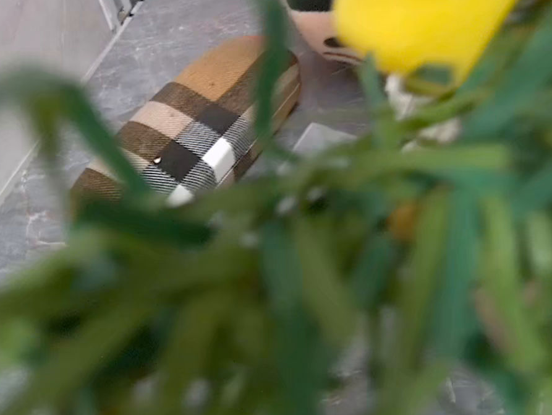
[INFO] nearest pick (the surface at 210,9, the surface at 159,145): The surface at 159,145
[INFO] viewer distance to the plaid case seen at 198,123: 0.218 meters
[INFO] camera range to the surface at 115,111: 0.305 meters
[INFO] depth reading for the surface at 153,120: 0.220 meters
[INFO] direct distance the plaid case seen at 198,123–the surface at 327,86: 0.101 meters
